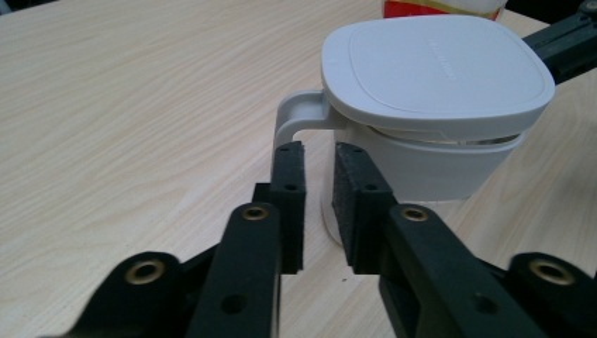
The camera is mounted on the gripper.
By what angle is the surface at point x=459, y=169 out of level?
88 degrees

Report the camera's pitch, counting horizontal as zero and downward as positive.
52 degrees

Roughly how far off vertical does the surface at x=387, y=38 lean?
85 degrees

